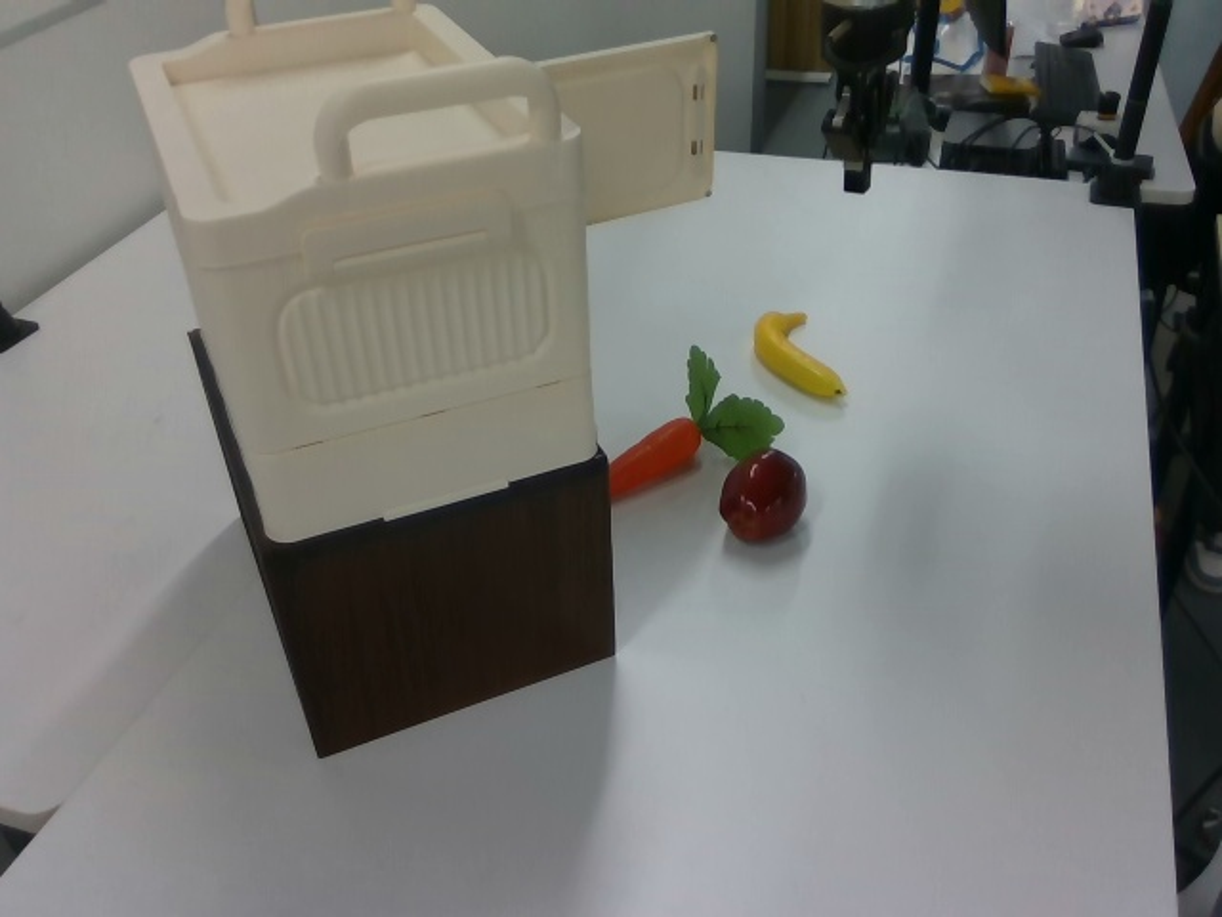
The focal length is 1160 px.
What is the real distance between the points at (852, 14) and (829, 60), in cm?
4.1
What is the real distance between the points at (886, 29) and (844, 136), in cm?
9.2
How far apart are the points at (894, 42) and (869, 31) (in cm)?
2.7
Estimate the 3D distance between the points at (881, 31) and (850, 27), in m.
0.026
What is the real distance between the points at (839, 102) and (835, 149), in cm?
4.8
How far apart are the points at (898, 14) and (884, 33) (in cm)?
1.8
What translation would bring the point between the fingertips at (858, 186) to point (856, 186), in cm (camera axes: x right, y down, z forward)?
-0.5, 0.4, -1.6
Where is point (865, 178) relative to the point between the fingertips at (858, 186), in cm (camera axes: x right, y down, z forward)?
0.3, -0.3, -1.9
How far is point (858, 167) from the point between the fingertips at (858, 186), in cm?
3.2
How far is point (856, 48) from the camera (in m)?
0.984
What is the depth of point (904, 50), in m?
0.999
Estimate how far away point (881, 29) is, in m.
0.972
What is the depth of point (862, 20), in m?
0.967
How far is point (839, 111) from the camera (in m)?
1.011
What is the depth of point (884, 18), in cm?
96.6
